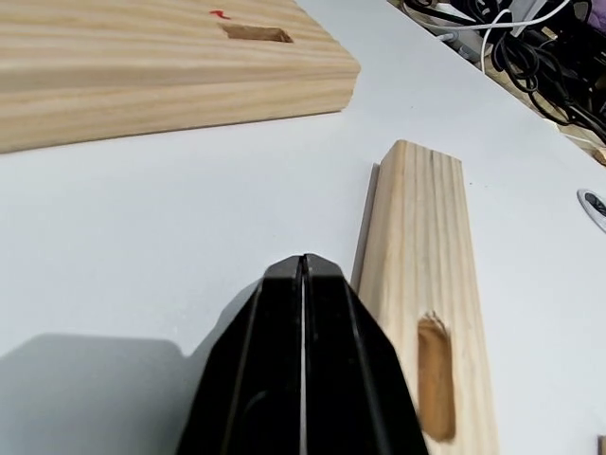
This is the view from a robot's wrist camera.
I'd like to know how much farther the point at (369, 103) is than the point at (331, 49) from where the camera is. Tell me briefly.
Around 3.7 centimeters, I think.
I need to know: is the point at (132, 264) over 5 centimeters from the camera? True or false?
True.
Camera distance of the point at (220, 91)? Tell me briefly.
About 12.3 centimeters.
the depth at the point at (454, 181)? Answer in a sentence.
The camera is 14.2 centimeters from the point at (454, 181).
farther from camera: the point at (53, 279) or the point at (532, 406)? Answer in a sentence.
It would be the point at (532, 406).
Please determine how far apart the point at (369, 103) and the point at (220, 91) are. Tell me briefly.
Roughly 11.0 centimeters in a straight line.
